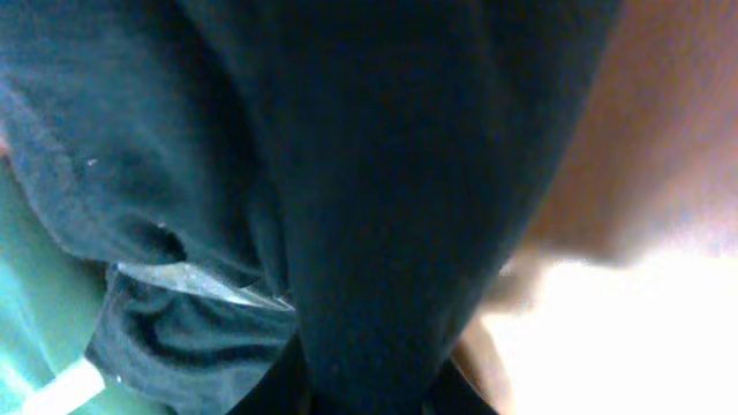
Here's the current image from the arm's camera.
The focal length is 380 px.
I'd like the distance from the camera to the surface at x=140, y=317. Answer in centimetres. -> 12.6 centimetres
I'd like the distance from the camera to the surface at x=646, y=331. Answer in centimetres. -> 7.6 centimetres
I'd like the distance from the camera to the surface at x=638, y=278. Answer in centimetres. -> 7.3 centimetres
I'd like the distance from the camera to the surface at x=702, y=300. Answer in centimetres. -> 7.0 centimetres
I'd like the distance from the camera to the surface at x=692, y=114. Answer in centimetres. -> 6.0 centimetres
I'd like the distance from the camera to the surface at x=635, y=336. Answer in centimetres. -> 7.8 centimetres
